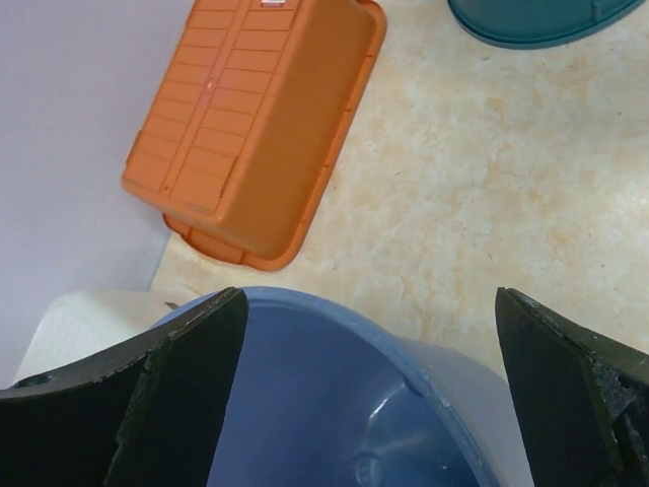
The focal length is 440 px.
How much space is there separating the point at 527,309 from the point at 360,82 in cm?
48.6

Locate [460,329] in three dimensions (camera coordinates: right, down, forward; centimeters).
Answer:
(13.2, 8.3, 41.1)

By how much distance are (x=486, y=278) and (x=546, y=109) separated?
0.179 metres

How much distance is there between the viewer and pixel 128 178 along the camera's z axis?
0.596 metres

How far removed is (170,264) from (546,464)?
0.637 m

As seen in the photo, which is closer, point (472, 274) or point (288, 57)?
point (472, 274)

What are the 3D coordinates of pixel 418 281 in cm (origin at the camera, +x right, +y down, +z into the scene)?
(9.8, 3.9, 44.7)

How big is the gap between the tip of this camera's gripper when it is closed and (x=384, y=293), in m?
0.324

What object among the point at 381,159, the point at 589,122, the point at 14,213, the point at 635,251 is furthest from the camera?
the point at 14,213

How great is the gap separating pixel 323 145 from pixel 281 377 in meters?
0.308

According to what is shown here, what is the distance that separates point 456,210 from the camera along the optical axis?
1.449 feet

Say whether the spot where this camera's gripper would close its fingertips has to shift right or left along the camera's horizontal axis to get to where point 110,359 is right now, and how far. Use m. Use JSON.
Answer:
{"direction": "left", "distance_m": 0.057}

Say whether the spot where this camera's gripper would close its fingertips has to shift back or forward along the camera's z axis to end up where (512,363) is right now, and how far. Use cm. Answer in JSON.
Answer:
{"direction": "back", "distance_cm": 2.2}

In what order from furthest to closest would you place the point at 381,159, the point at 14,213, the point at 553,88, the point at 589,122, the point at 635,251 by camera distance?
the point at 14,213 → the point at 381,159 → the point at 553,88 → the point at 589,122 → the point at 635,251

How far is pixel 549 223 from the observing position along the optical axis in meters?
0.387

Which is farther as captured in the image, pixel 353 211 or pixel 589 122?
pixel 353 211

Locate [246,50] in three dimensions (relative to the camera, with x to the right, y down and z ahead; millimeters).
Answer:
(-90, -228, 527)

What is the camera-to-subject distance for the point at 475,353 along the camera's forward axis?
1.308ft

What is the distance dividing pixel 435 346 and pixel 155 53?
1.785 ft

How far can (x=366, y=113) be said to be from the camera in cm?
53.7

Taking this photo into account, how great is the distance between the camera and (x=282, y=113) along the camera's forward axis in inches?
19.47

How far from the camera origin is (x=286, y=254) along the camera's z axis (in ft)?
1.803

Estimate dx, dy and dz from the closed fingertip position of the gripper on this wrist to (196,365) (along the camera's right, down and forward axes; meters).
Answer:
(-0.046, 0.010, -0.039)

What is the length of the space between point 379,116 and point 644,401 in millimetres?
495

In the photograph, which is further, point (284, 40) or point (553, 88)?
point (284, 40)

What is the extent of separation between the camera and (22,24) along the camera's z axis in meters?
0.521

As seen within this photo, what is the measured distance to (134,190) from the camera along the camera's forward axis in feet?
1.915
